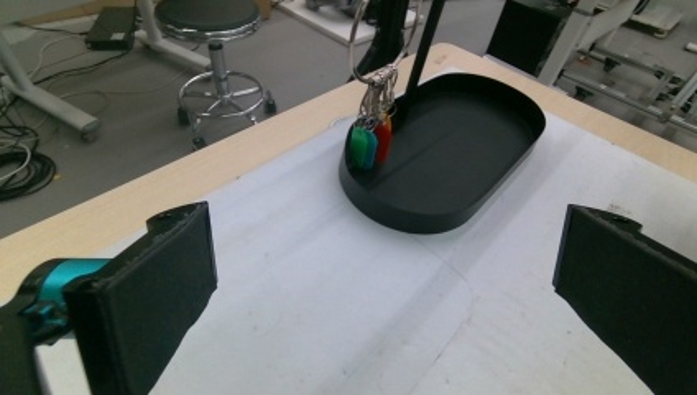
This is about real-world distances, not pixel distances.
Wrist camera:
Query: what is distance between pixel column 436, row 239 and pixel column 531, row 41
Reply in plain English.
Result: The distance separating pixel column 436, row 239 and pixel column 531, row 41 is roughly 74.2 in.
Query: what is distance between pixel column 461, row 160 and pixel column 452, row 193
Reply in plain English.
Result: The distance separating pixel column 461, row 160 and pixel column 452, row 193 is roughly 2.2 in.
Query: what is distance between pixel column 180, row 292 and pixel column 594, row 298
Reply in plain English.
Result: The distance separating pixel column 180, row 292 and pixel column 594, row 298 is roughly 3.7 in.
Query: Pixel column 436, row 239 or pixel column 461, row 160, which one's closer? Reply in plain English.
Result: Between pixel column 436, row 239 and pixel column 461, row 160, the nearer to the camera turns out to be pixel column 436, row 239.
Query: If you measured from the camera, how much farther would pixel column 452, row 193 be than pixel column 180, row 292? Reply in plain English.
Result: Pixel column 452, row 193 sits deeper in the scene than pixel column 180, row 292, by 11.5 in.
